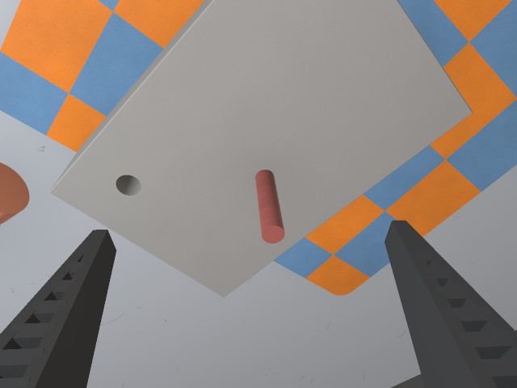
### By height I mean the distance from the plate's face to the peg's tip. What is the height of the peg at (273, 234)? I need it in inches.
1.6 in

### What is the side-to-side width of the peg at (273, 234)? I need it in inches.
0.3 in

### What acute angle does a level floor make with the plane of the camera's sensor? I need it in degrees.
34 degrees

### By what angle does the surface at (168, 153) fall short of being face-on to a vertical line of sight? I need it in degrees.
0 degrees

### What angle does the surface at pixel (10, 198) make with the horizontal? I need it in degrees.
90 degrees

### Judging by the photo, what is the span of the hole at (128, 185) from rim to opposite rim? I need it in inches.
0.4 in

